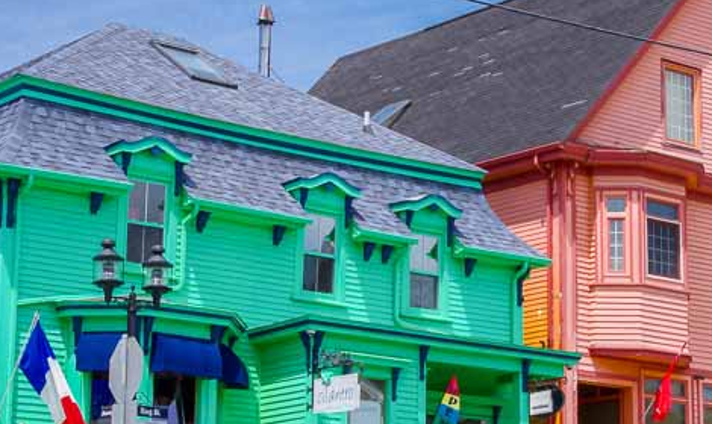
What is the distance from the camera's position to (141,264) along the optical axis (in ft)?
98.9

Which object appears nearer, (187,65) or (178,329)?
(178,329)

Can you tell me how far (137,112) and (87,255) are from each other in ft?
9.56

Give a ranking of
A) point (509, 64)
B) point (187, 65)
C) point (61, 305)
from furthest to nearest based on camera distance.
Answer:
1. point (509, 64)
2. point (187, 65)
3. point (61, 305)

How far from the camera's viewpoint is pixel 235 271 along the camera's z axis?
31.3m

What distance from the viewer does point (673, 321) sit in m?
35.7

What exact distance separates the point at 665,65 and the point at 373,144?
692 cm

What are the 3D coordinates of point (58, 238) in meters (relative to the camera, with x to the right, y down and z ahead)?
(-4.75, 0.43, 29.35)

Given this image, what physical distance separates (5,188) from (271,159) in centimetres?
571

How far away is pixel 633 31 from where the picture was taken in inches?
1473

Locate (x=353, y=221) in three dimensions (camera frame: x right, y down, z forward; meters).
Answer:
(-0.04, 0.18, 32.83)

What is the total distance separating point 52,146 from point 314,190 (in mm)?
5158

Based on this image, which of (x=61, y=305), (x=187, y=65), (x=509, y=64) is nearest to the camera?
(x=61, y=305)

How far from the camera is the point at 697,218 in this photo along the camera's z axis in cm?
3730

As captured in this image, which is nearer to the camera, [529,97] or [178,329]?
[178,329]

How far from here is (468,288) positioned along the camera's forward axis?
113 feet

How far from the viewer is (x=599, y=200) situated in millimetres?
35733

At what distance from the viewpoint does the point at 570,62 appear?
38395 mm

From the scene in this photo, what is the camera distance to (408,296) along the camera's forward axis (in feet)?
109

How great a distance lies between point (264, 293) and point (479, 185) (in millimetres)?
5920

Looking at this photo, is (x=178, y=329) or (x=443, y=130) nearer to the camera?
(x=178, y=329)

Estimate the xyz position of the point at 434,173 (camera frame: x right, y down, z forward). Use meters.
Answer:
(1.50, -0.74, 35.07)

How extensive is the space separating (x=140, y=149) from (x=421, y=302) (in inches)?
258
